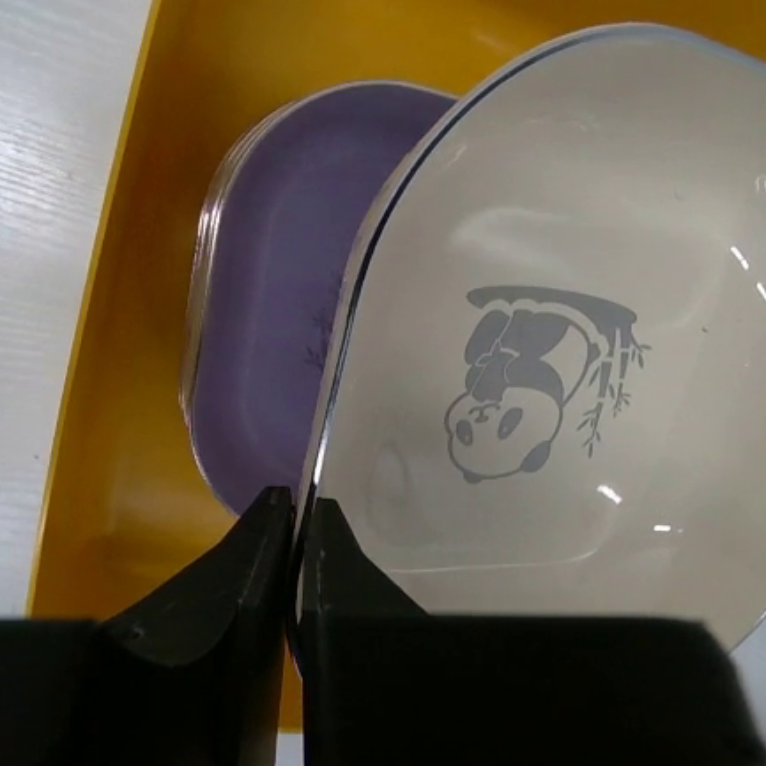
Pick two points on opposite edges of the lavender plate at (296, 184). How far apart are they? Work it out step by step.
Physical size: about 12.1 cm
Edge pixels: (200, 469), (356, 84)
Size in pixels = sqrt((356 - 200)^2 + (469 - 84)^2) = 415 px
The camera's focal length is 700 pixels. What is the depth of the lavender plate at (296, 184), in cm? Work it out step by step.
Depth = focal length * physical size / size in pixels = 700 * 12.1 / 415 = 20.4 cm
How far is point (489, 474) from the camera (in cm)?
16.4
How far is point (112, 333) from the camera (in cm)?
24.8
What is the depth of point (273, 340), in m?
0.232
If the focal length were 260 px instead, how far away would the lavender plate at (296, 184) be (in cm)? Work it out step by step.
Depth = focal length * physical size / size in pixels = 260 * 12.1 / 415 = 7.6 cm
